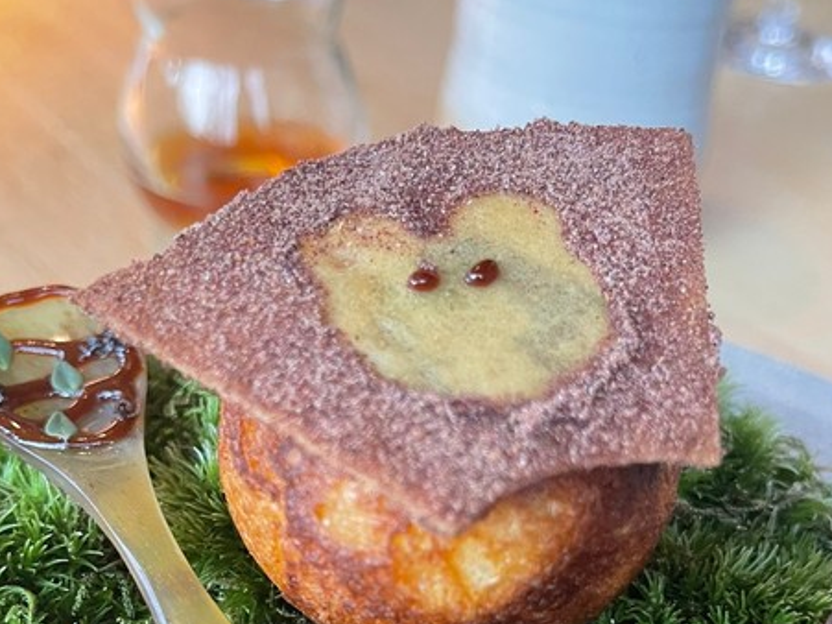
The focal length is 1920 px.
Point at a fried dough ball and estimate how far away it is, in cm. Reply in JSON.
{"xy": [427, 567], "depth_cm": 19.1}
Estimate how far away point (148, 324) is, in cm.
19.3
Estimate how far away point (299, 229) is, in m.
0.206
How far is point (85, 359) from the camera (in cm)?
24.0
